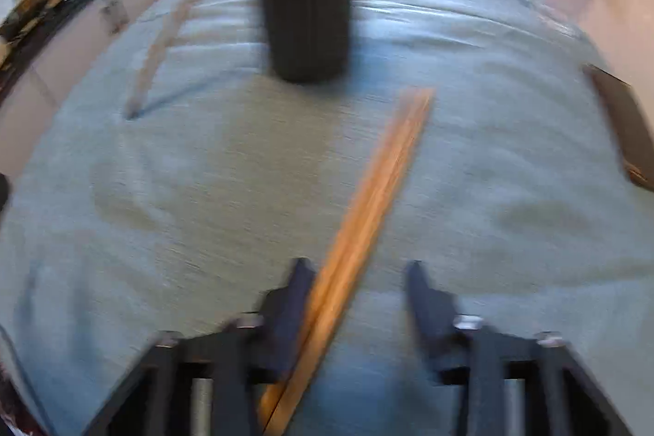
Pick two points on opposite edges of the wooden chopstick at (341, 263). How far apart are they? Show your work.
Physical span ≈ 1.6 cm
Edge pixels: (328, 257), (360, 272)
Apparent span = sqrt((360 - 328)^2 + (272 - 257)^2) = 35 px
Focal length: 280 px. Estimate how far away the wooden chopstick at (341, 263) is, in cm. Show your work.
Distance = focal length * physical span / apparent span = 280 * 1.6 / 35 = 12.8 cm
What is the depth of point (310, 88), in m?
0.181
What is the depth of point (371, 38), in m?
0.212
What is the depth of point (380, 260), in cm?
12.8
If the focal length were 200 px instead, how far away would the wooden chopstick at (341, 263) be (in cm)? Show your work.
Distance = focal length * physical span / apparent span = 200 * 1.6 / 35 = 9.1 cm
